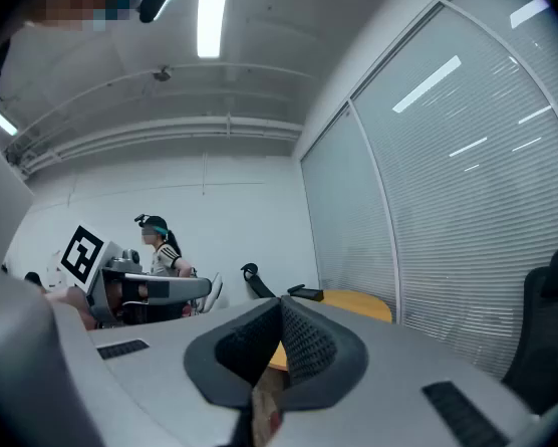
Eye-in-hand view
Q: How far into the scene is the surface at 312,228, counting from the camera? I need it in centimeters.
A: Maybe 217.3 centimeters.
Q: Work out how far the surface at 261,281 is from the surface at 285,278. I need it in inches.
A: 14.4 inches or so.
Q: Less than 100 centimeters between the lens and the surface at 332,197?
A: no
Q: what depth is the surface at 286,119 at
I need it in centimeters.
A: Roughly 249.8 centimeters.
